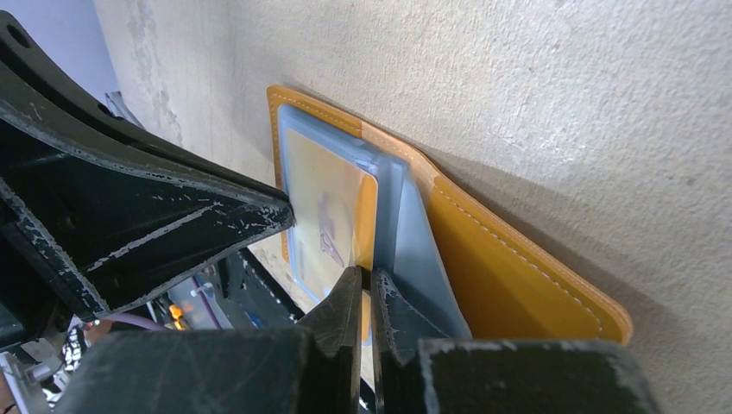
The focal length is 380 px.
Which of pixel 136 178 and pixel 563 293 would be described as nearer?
pixel 563 293

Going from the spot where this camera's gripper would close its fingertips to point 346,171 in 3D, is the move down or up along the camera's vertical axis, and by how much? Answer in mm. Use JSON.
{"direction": "up", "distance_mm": 41}

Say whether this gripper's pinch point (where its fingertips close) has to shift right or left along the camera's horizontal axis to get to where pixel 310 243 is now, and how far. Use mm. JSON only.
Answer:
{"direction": "left", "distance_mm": 29}

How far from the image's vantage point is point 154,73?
0.338 meters

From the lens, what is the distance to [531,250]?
3.84 inches

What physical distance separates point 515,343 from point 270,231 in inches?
5.82

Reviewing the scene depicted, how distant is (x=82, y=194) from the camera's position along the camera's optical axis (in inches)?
4.92

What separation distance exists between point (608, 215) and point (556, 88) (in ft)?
0.100

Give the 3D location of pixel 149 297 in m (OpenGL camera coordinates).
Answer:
(-0.087, -0.033, -0.145)

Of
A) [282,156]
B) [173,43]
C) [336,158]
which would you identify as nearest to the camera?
[336,158]

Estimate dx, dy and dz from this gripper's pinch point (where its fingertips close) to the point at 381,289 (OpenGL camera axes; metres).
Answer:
(0.005, 0.003, 0.037)

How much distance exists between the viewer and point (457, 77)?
0.330ft

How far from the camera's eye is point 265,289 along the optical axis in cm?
28.5

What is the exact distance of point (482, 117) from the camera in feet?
0.325

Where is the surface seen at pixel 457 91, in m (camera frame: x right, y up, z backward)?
(0.023, 0.033, -0.103)

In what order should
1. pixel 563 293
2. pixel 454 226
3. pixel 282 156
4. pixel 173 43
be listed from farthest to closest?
pixel 173 43, pixel 282 156, pixel 454 226, pixel 563 293

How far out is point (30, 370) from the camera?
954 mm

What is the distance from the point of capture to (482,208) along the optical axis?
106 millimetres

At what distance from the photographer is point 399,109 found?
121mm

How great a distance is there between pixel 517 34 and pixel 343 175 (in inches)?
2.93

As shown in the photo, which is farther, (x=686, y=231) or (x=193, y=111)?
(x=193, y=111)

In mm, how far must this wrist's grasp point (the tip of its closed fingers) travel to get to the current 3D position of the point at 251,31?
129

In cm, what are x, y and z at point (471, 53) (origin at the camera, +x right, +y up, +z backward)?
(2.5, 4.1, -9.5)

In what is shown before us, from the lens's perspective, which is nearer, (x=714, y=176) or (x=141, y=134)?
(x=714, y=176)

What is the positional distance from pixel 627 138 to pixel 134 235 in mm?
154

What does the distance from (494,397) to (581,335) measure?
79 mm

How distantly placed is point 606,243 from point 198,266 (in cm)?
14.5
